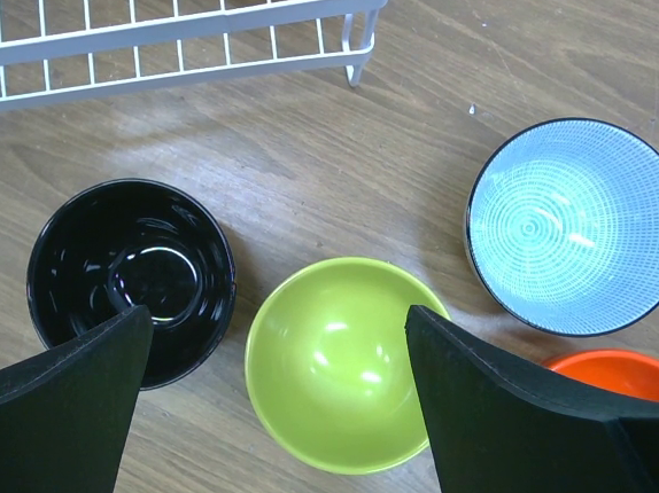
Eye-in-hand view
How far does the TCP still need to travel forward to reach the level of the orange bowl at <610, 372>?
about 2.8 cm
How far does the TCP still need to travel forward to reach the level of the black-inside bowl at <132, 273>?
about 9.6 cm
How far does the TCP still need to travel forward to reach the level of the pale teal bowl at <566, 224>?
about 10.7 cm
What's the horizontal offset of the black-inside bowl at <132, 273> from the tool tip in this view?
9.6 cm to the left
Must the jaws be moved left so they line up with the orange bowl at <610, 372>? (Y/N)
N
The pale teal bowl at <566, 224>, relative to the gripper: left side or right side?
right
